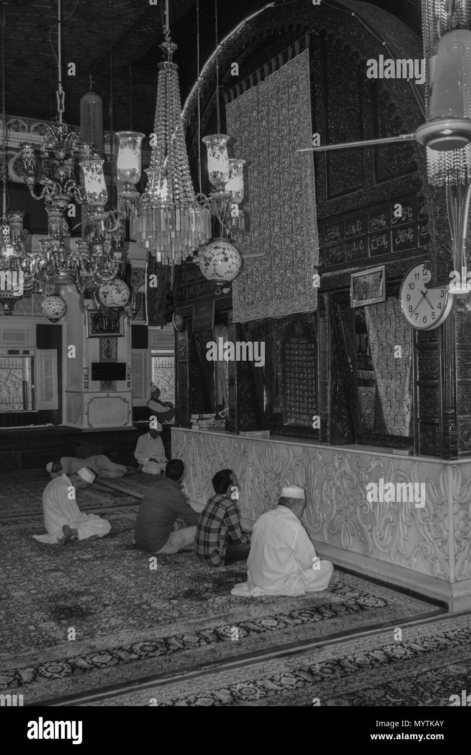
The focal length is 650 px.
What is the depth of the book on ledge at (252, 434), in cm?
606.2
